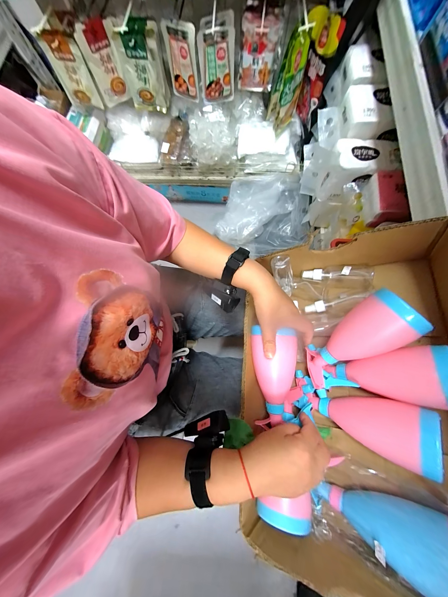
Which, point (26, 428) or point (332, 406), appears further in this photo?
point (332, 406)

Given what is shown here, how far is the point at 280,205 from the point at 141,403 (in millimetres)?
887

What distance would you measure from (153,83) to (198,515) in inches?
65.48

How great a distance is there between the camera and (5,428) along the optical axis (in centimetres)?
13.1

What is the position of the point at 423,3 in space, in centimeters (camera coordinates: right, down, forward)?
(44.6, -66.1, 43.2)

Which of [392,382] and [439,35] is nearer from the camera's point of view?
[392,382]

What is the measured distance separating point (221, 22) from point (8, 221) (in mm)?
905

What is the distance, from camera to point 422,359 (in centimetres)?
27.6

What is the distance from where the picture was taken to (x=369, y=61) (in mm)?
597

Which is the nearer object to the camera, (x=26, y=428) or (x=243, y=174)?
(x=26, y=428)

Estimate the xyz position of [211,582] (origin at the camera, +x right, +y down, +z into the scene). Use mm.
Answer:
(-44, 991, 674)

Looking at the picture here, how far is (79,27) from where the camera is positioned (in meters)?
0.58

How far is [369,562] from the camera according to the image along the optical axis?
257mm

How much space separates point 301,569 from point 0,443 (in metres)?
0.38

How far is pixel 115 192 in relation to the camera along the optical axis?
21.7 centimetres

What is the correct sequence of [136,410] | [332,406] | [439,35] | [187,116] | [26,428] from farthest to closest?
[187,116], [439,35], [332,406], [136,410], [26,428]

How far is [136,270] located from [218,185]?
88.6cm

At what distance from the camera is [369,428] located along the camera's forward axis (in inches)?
11.81

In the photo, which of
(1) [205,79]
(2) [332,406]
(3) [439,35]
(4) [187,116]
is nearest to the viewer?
(2) [332,406]

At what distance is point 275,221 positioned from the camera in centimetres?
87.7

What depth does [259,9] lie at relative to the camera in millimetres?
603

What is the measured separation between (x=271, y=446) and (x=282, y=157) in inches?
40.04

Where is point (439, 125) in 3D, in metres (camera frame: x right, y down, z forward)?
(0.425, -0.340, 0.381)
